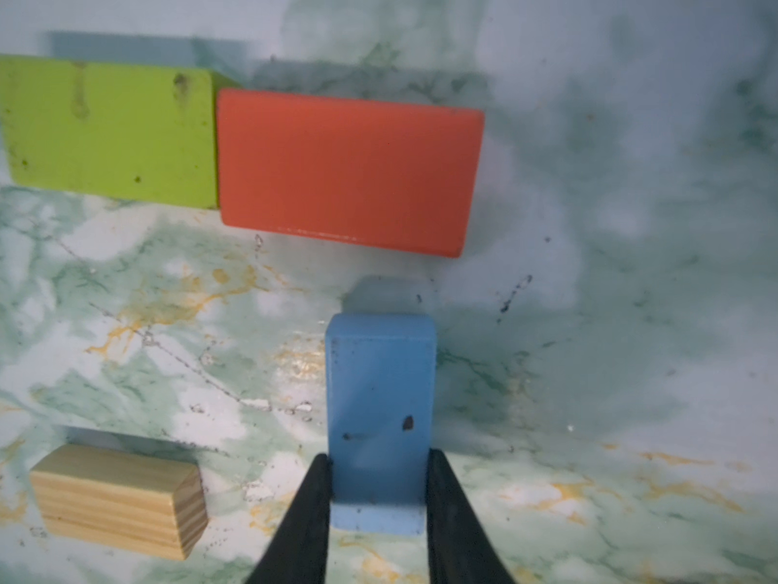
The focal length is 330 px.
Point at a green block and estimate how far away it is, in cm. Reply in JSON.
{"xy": [106, 128], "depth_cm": 8.1}
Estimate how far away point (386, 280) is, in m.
0.095
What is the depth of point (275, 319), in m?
0.104
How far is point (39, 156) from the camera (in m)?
0.086
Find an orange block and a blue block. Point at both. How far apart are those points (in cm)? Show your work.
Orange block: at (355, 171), depth ~ 7.4 cm
Blue block: at (378, 347), depth ~ 8.2 cm
Gap across the image ~ 3.9 cm
Depth gap = 8.2 - 7.4 = 0.8 cm
Total distance = sqrt(gap across the image**2 + depth gap**2) = sqrt(3.9**2 + 0.8**2) = 4.0 cm
